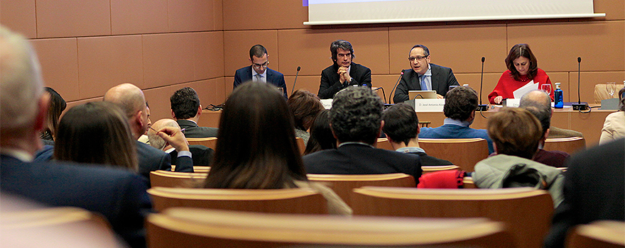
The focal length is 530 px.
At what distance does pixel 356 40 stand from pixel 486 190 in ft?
20.7

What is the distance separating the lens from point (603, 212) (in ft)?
4.23

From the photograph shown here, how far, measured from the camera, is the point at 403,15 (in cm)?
732

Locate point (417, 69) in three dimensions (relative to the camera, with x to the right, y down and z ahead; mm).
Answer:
(1110, -583, 5590)

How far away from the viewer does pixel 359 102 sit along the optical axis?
7.15 ft

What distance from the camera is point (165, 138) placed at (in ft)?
8.19

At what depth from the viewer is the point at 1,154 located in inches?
42.3

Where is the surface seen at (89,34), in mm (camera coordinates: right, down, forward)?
(-2163, -873, 5125)

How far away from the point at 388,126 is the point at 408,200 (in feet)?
4.39

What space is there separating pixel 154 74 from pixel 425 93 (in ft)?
10.5

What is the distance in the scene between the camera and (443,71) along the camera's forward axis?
5.67 m

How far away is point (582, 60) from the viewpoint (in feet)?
23.2

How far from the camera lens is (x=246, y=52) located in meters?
7.99

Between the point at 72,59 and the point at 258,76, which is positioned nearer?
the point at 72,59

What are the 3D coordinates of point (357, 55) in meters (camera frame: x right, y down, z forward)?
(0.65, -0.99, 7.66)

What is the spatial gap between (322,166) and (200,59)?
570 centimetres

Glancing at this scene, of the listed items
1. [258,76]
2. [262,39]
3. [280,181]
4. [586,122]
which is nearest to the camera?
[280,181]

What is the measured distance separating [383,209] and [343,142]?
2.57 ft

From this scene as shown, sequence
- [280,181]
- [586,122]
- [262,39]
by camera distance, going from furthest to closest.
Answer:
[262,39], [586,122], [280,181]

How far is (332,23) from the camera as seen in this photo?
752cm

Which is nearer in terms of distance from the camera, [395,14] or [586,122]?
[586,122]

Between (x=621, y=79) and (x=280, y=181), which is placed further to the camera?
(x=621, y=79)

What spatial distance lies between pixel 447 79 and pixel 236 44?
3.59m
